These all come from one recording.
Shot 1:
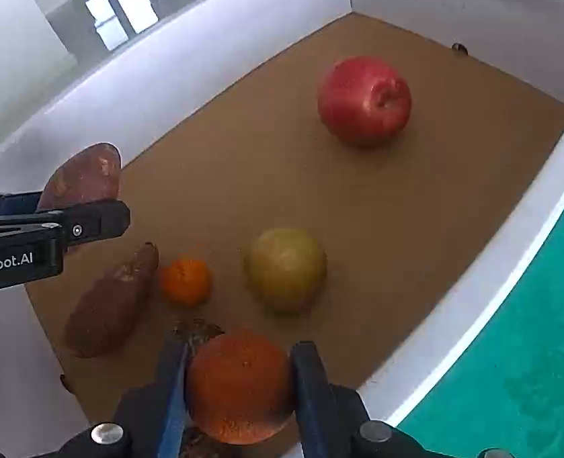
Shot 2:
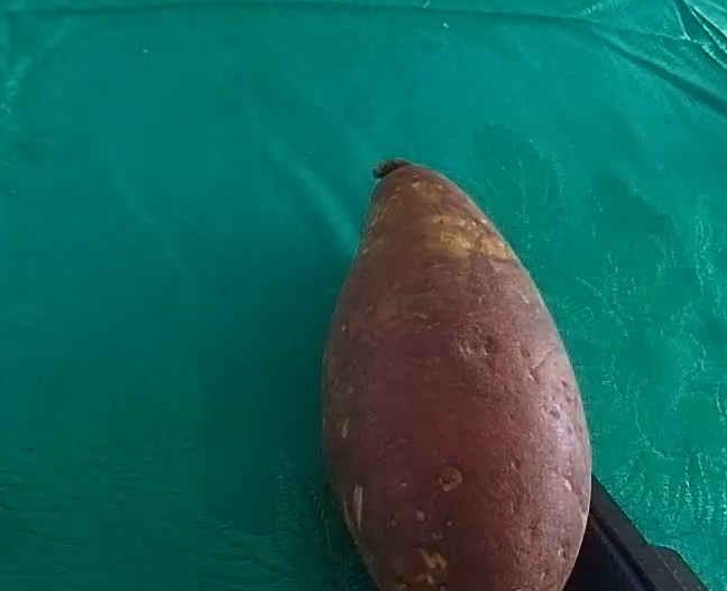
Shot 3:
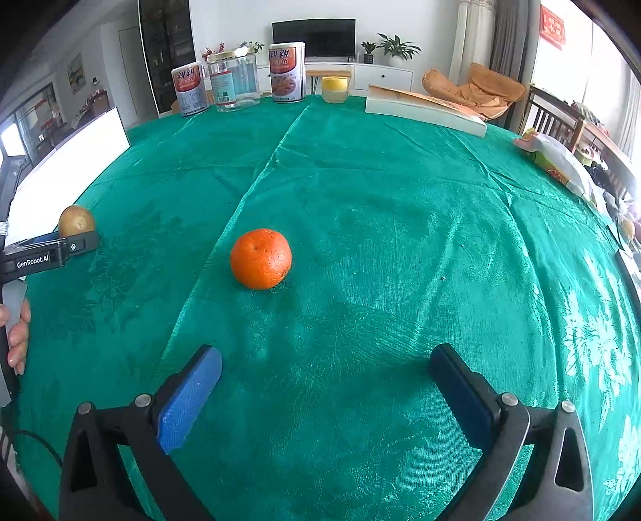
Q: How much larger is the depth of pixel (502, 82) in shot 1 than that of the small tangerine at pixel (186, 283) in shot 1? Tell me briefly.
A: It's 72 millimeters deeper.
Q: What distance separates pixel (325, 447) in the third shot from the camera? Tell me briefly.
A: Around 87 millimeters.
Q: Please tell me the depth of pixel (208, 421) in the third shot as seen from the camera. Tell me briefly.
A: 91 millimeters from the camera.
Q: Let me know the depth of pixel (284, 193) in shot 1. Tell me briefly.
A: I'd say 297 millimeters.
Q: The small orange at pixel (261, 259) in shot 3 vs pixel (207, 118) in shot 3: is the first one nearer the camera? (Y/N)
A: Y
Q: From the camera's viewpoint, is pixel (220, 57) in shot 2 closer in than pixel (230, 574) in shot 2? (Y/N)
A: N
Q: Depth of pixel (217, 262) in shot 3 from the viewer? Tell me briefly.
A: Approximately 146 millimeters.
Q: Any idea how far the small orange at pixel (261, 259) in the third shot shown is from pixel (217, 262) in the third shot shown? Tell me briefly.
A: About 46 millimeters.
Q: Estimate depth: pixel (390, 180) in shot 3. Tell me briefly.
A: Depth: 198 millimeters.
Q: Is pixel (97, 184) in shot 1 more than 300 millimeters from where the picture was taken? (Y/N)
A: N
